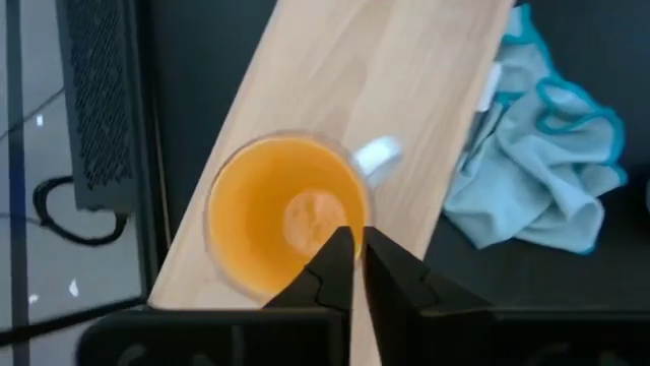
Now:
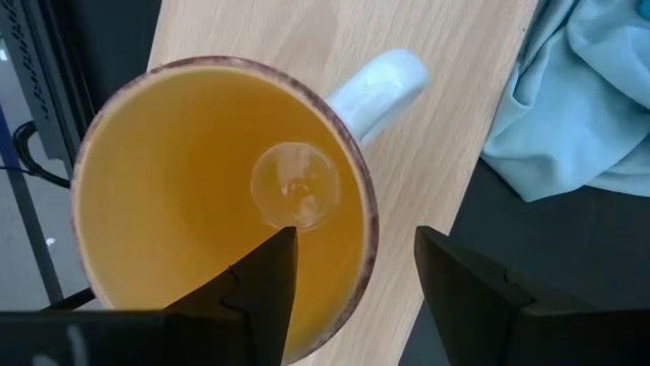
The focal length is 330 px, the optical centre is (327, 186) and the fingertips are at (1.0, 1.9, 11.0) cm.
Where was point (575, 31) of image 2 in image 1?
[500, 135]
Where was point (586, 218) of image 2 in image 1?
[519, 262]
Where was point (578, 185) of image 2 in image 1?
[509, 236]
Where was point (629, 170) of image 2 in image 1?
[541, 225]
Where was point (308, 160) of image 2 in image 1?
[325, 204]
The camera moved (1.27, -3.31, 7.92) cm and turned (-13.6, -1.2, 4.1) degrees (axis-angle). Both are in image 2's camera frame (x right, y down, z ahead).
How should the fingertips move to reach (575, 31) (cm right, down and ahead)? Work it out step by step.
Same point in image 1: (500, 135)
Lens distortion: small
With the camera's turn undone = (500, 135) rotated by (13.6, 1.2, -4.1) degrees = (515, 35)
Disparity in x = 515 − 575 = -60 px
Pixels from centre = 515 − 327 = 188 px
Depth = (focal length × move right − pixels from centre × move ahead) / disparity = (330 × 1.27 − 188 × 7.92) / (-60) = (419.1 − 1488.96) / (-60) = -1069.86 / (-60) = 17.8 cm
Right of the camera ≈ 13.6 cm
Down from the camera ≈ -8.5 cm
Offset = (right, down, depth) − fingertips = (13.6, -8.5, 17.8) − (1.0, 1.9, 11.0) = (12.6, -10.4, 6.8) cm
Between the fingers? no
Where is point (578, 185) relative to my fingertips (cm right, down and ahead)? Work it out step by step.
Same point in image 1: (509, 236)
Lens distortion: small
With the camera's turn undone = (509, 236) rotated by (13.6, 1.2, -4.1) degrees = (518, 144)
Disparity in x = 518 − 578 = -60 px
Pixels from centre = 518 − 327 = 191 px
Depth = (focal length × move right − pixels from centre × move ahead) / disparity = (330 × 1.27 − 191 × 7.92) / (-60) = (419.1 − 1512.72) / (-60) = -1093.62 / (-60) = 18.2 cm
Right of the camera ≈ 14.0 cm
Down from the camera ≈ -0.1 cm
Offset = (right, down, depth) − fingertips = (14.0, -0.1, 18.2) − (1.0, 1.9, 11.0) = (13.0, -2.0, 7.2) cm
Between the fingers? no
